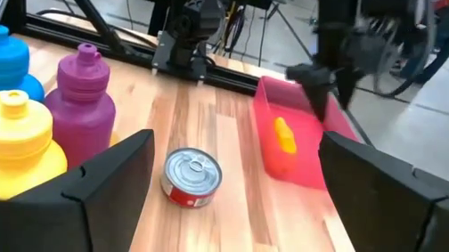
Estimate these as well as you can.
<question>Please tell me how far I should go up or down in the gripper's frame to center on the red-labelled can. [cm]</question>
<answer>19.8 cm down relative to the gripper axis.</answer>
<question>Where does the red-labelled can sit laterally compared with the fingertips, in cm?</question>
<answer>It comes to 3.7 cm left.</answer>
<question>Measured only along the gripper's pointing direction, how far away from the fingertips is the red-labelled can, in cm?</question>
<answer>Around 23.3 cm to go.</answer>
